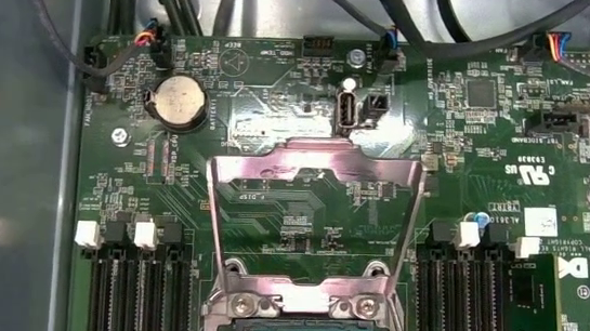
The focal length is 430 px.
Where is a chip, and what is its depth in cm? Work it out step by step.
Position in the image: (480, 88)
Edges: (467, 93), (495, 93)
Span in the image = 495 - 467 = 28 px
Real span ~ 1.2 cm
Distance from the camera = focal length * real span / span in the image = 430 * 1.2 / 28 = 18.4 cm
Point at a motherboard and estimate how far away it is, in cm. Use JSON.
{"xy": [516, 277], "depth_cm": 15.5}
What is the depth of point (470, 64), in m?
0.18
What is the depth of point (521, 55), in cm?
17.7
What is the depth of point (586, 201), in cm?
17.2
